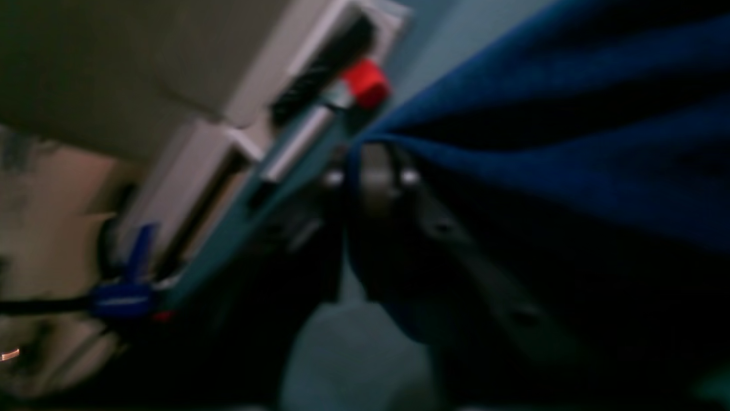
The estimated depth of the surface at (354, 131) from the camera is 363 millimeters.
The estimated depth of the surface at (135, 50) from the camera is 365 millimeters.
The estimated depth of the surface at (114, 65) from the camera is 359 millimeters.
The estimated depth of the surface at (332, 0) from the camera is 415 millimeters.
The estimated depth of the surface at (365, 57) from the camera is 365 millimeters.
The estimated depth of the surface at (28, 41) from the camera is 305 millimeters.
